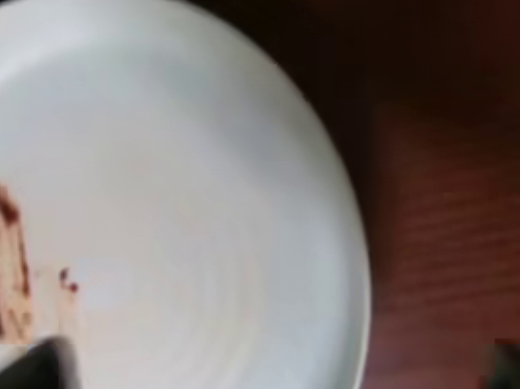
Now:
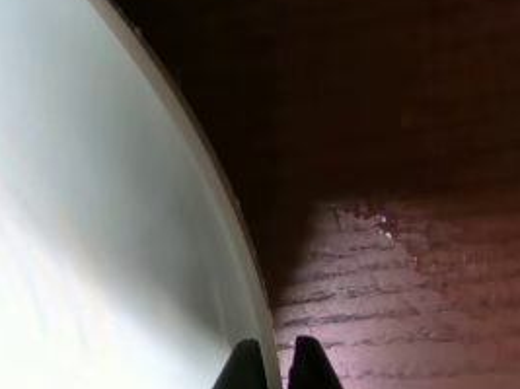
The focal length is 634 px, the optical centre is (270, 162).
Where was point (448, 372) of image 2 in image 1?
[403, 332]
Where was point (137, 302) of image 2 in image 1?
[235, 279]
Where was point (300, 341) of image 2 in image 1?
on the gripper
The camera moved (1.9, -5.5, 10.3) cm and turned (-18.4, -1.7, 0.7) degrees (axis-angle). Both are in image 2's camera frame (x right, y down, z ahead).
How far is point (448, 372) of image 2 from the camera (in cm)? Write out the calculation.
Same point in image 1: (403, 332)
Lens distortion: small
With the camera's turn undone = (403, 332) rotated by (18.4, 1.7, -0.7) degrees = (419, 123)
Parallax in y = 123 - 372 = -249 px
Pixels from centre = 123 - 162 = -39 px
Depth = (focal length * move down - pixels from centre * move ahead) / parallax = (634 * (-5.5) - (-39) * 10.3) / (-249) = (-3487 - (-401.7)) / (-249) = -3085.3 / (-249) = 12.4 cm
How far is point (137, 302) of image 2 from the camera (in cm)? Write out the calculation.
Same point in image 1: (235, 279)
Lens distortion: small
With the camera's turn undone = (235, 279) rotated by (18.4, 1.7, -0.7) degrees = (254, 74)
Parallax in y = 74 - 302 = -228 px
Pixels from centre = 74 - 162 = -88 px
Depth = (focal length * move down - pixels from centre * move ahead) / parallax = (634 * (-5.5) - (-88) * 10.3) / (-228) = (-3487 - (-906.4)) / (-228) = -2580.6 / (-228) = 11.3 cm
